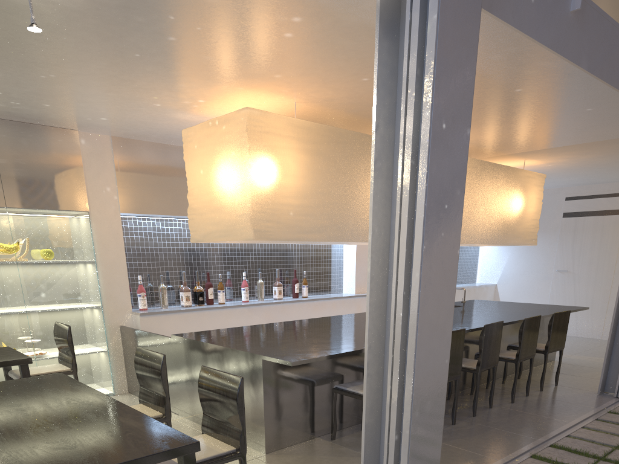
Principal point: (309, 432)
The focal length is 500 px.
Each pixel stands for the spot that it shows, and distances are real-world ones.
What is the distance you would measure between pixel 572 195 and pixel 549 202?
19cm

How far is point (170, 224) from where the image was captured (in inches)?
108

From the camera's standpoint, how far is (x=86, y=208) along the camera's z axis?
2324mm

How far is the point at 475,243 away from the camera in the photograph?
2.76m

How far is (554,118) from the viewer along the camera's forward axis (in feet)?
6.74

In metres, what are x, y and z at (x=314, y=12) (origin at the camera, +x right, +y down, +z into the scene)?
(0.01, -0.97, 1.15)

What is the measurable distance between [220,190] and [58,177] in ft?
2.91

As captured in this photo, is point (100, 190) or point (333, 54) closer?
point (333, 54)

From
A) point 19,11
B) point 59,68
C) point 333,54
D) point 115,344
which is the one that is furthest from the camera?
point 115,344

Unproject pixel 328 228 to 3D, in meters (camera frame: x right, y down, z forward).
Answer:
(0.08, -0.83, 2.03)

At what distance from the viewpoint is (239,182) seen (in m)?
1.79

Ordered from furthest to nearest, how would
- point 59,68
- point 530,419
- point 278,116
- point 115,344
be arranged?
1. point 115,344
2. point 530,419
3. point 278,116
4. point 59,68

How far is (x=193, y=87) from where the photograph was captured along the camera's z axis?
1663 millimetres

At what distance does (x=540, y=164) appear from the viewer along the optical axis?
3.11 meters

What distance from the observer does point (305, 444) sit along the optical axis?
1944 millimetres

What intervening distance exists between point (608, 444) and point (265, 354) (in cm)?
137

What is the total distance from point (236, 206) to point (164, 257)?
3.66 feet

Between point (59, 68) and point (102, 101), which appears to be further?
point (102, 101)

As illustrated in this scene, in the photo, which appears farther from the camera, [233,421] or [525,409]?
[525,409]

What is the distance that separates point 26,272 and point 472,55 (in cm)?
199

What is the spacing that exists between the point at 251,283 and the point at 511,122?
1.68 m

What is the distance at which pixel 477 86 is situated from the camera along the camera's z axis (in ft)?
5.44

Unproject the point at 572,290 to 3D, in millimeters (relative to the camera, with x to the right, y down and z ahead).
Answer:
(2299, -1240, 4354)
